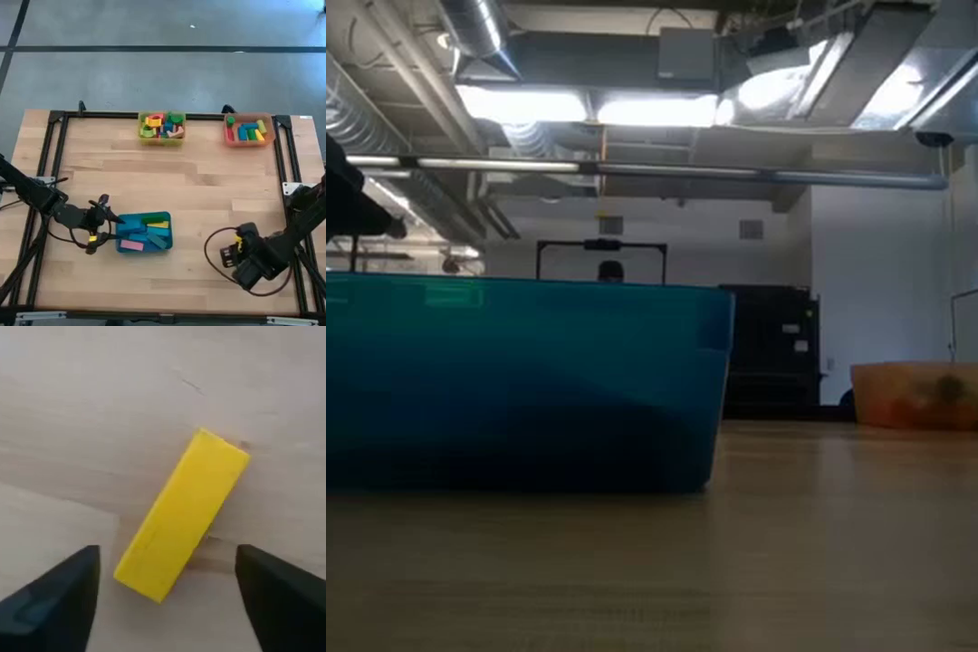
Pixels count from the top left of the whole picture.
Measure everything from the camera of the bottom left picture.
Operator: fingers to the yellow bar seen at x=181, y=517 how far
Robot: ~21mm.
